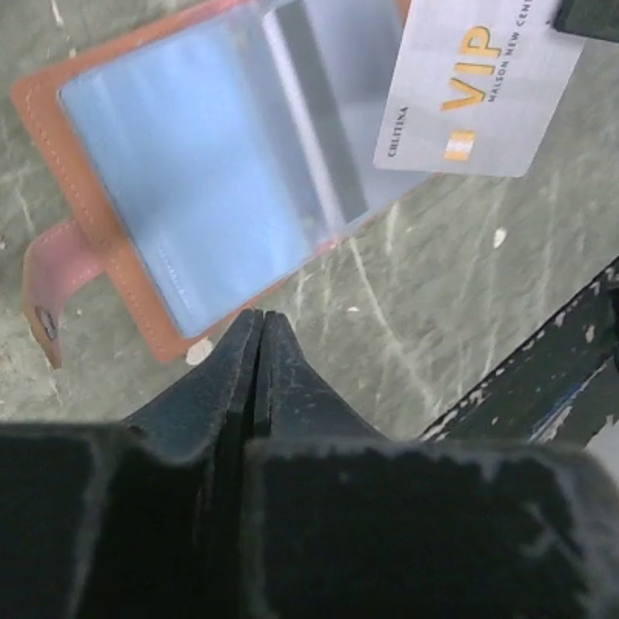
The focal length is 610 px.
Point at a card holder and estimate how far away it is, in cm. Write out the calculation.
Location: (207, 140)
Endpoints: (166, 19), (274, 284)
Apparent size = sqrt((274 - 166)^2 + (284 - 19)^2) = 286 px
True size: about 10.1 cm
Depth = focal length * true size / apparent size = 610 * 10.1 / 286 = 21.5 cm
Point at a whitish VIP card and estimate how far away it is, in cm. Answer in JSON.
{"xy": [484, 68], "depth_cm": 17.6}
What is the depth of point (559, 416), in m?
0.38
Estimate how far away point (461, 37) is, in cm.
16.8
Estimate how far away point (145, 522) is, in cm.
4.4
